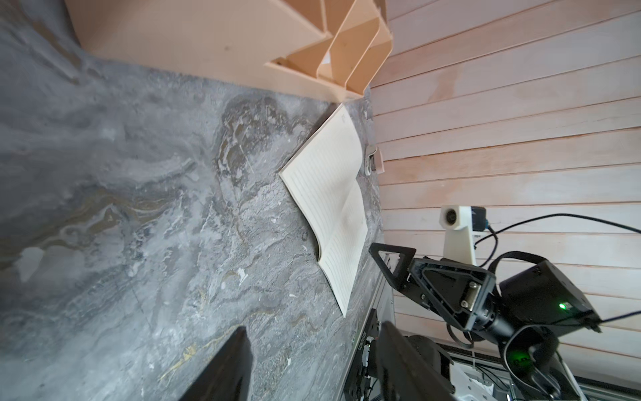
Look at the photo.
In which direction and by how much should the end effector translate sideways to align with the notebook in centimetres?
=> 0.6 cm right
How far must the jaws travel forward to reach the level of the notebook in centimetres?
=> 21.7 cm
